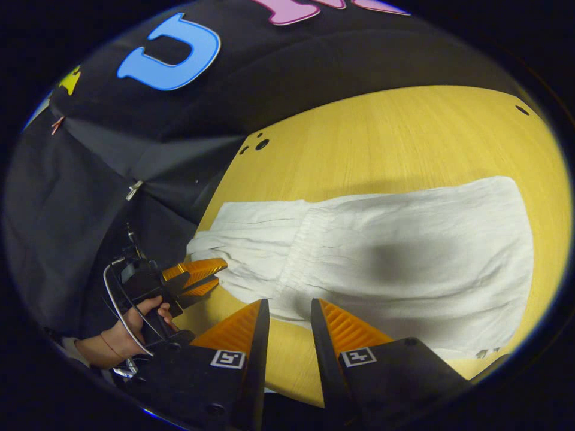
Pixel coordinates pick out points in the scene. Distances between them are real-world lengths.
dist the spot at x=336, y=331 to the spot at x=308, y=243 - 15.0 cm
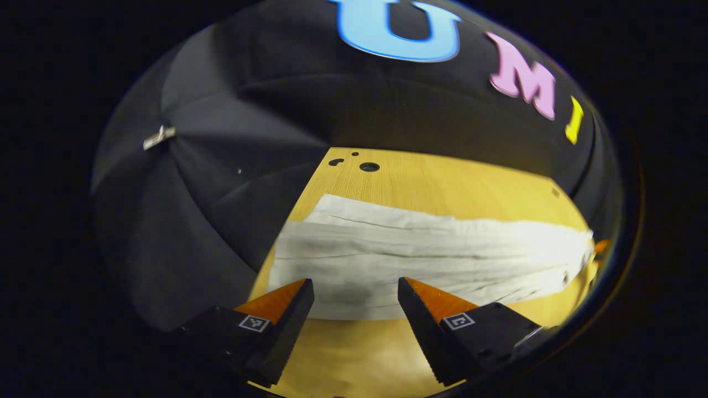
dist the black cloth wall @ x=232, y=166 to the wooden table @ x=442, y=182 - 63.4 cm
